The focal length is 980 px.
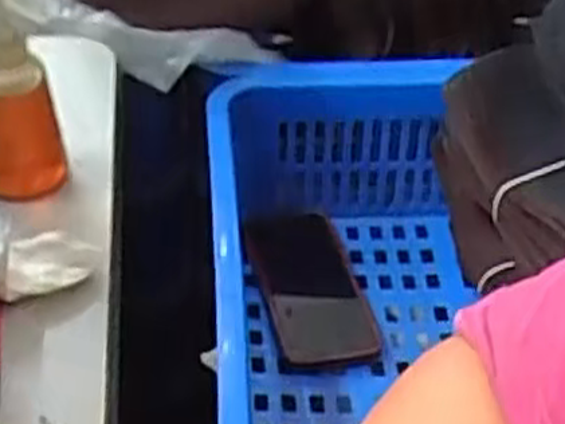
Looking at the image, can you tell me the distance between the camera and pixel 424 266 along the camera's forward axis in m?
0.855

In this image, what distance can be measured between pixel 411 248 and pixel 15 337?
0.423 m

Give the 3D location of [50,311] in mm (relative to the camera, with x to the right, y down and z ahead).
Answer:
(-128, 55, 551)

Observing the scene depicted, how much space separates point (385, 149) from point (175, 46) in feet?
0.761

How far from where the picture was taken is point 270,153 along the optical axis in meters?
0.857

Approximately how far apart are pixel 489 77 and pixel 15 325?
41.1 cm

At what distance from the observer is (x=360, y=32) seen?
3.259 ft

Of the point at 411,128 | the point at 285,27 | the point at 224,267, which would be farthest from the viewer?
the point at 285,27

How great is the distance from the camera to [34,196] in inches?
24.78

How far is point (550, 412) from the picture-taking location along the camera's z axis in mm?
301

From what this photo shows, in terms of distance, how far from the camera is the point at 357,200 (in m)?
0.898

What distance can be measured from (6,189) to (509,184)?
1.182ft

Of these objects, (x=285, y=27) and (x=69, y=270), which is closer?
(x=69, y=270)

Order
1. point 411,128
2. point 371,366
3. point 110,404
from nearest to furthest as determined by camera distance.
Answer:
point 110,404 → point 371,366 → point 411,128

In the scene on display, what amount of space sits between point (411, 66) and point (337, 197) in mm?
150

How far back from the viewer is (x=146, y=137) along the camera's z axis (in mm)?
744

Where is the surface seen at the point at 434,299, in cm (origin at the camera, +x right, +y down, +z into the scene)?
(12.8, 7.4, 82.7)

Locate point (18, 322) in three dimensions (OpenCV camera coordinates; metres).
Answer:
(-0.143, 0.060, 0.540)

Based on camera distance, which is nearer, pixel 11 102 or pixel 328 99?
pixel 11 102

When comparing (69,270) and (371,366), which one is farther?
(371,366)

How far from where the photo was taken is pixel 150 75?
799 millimetres

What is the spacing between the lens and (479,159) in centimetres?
83.4

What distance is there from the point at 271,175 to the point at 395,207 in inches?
4.54
